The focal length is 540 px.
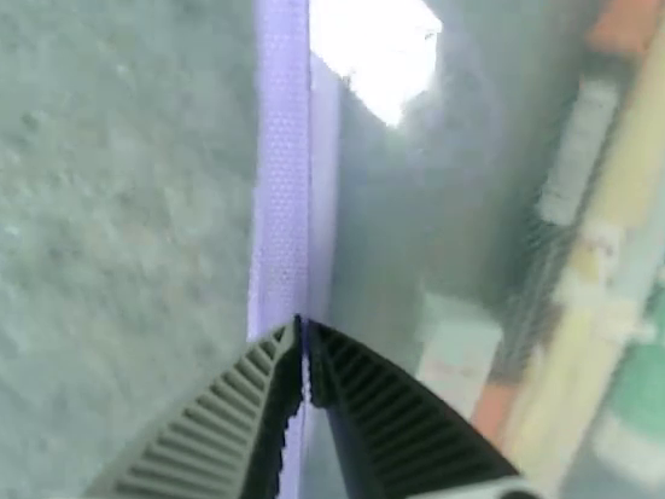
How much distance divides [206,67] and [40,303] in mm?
66

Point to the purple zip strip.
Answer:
[281, 137]

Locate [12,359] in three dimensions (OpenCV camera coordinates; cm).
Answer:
(-7.5, 2.6, 13.0)

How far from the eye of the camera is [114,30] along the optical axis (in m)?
0.103

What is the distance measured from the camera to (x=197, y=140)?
0.111 meters

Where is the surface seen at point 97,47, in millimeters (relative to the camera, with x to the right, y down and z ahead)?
(-44, -38, 104)

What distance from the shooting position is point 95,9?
0.102 m

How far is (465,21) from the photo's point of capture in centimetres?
10.9

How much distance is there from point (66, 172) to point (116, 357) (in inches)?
1.77

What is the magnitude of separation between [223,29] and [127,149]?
0.101 feet

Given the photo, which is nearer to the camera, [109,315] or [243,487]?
[243,487]

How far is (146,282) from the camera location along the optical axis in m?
0.123

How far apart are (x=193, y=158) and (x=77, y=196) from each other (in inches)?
1.02

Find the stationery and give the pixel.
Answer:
[637,259]

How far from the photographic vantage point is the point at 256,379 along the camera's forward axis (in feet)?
0.338

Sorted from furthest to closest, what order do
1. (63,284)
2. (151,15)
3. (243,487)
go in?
(63,284) → (151,15) → (243,487)

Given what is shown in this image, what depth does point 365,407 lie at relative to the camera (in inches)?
3.68

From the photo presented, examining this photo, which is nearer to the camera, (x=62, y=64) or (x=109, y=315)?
(x=62, y=64)

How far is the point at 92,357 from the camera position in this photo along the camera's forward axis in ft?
0.428
